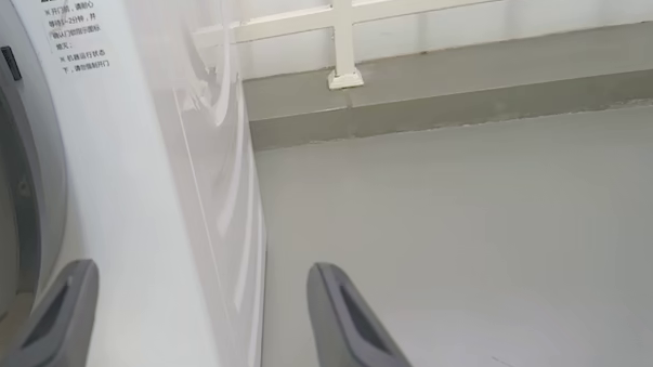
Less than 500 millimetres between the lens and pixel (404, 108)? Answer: no
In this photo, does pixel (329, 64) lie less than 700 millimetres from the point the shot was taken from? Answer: no
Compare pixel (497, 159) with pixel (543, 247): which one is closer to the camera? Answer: pixel (543, 247)
